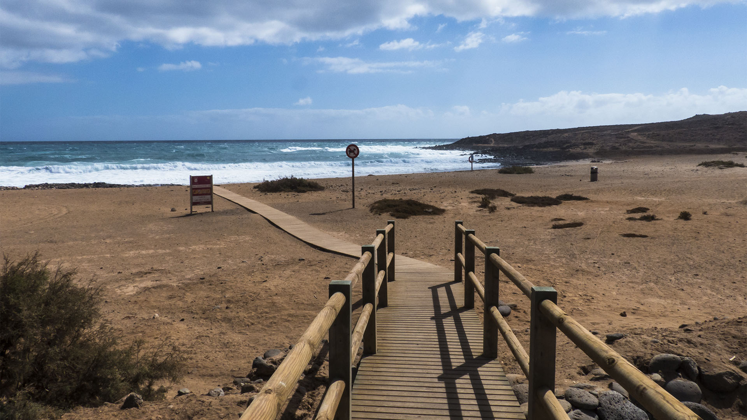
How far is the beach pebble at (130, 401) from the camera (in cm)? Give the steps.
Edges: (120, 399), (143, 399)
Real size ≈ 16.9 cm
Apparent size = 143 - 120 = 23 px
Focal length ≈ 470 px
Distance = focal length * real size / apparent size = 470 * 16.9 / 23 = 345.3 cm
